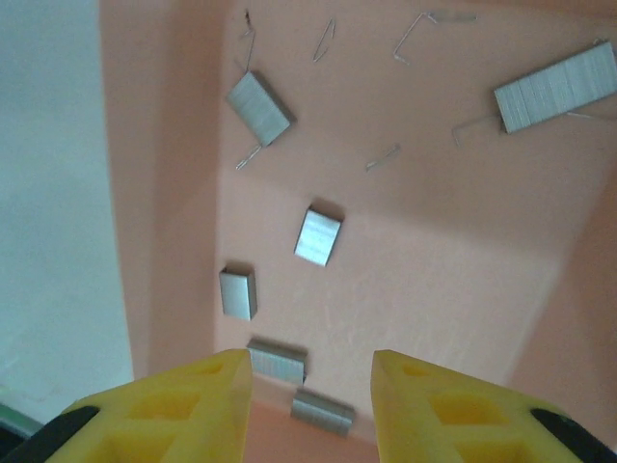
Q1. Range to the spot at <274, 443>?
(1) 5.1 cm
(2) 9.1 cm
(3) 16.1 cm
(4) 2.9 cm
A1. (3) 16.1 cm

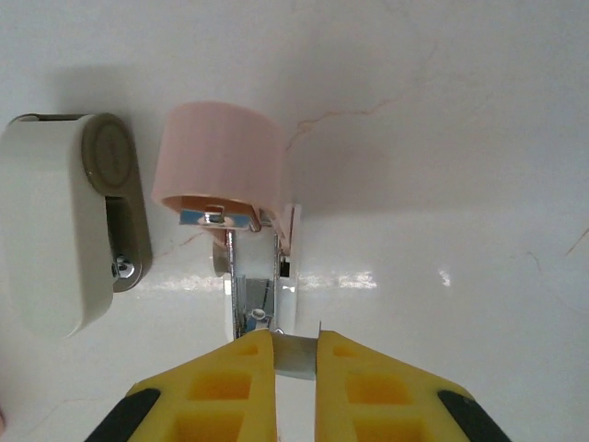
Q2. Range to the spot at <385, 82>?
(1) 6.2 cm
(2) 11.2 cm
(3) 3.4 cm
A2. (2) 11.2 cm

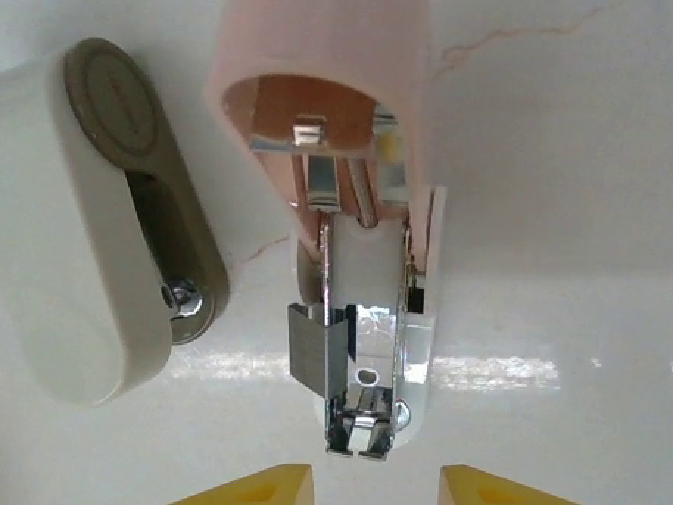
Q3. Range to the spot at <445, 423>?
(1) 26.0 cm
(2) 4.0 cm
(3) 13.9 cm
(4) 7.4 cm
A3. (3) 13.9 cm

